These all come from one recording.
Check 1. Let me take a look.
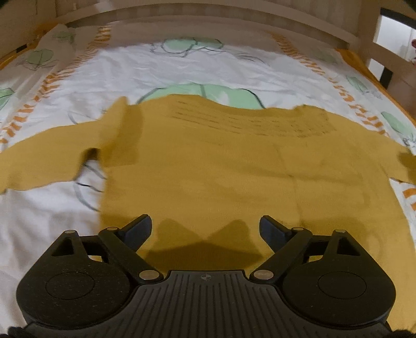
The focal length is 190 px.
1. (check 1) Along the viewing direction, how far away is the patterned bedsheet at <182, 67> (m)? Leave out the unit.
0.412
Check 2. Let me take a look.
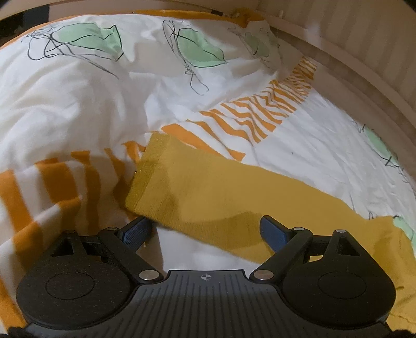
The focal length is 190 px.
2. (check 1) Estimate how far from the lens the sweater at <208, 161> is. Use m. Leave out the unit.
0.214
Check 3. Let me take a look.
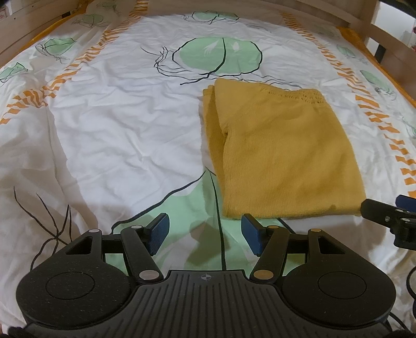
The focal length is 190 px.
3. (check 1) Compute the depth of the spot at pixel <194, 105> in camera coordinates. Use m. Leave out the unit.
0.292
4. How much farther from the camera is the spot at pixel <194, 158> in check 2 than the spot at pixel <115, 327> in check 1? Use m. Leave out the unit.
0.148
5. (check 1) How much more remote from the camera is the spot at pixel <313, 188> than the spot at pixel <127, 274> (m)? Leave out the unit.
0.130
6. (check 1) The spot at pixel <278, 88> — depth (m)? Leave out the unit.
0.352
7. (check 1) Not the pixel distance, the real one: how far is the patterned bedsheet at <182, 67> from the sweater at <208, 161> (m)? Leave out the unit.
0.318
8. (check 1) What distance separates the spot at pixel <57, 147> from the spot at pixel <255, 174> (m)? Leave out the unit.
0.262
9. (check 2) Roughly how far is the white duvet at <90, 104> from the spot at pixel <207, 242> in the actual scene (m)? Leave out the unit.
0.136
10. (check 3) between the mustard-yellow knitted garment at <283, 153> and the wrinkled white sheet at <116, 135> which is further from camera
wrinkled white sheet
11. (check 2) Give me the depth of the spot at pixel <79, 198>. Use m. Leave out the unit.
0.097
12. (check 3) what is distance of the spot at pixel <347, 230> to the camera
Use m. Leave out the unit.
0.170
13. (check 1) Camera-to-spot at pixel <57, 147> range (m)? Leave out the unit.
0.209
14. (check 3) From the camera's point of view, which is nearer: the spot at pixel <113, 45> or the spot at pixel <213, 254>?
spot at pixel <213, 254>
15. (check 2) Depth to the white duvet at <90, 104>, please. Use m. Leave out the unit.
0.121
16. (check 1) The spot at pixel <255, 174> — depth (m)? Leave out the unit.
0.205
